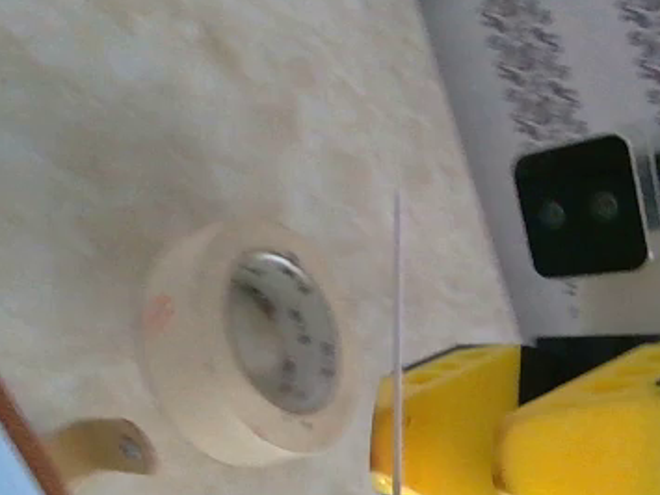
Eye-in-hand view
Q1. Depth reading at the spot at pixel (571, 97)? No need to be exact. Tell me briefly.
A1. I'd say 73 cm.

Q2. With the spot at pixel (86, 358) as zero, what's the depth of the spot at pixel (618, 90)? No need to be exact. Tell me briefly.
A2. It's 41 cm farther away.

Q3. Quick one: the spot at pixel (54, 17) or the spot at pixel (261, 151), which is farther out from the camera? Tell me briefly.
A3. My answer is the spot at pixel (261, 151).

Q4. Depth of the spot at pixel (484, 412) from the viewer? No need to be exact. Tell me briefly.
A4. It's 19 cm away.

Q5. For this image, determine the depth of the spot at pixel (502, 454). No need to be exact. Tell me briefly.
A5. The camera is 14 cm from the spot at pixel (502, 454).

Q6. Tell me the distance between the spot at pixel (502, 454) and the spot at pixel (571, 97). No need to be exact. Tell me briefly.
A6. roughly 66 cm

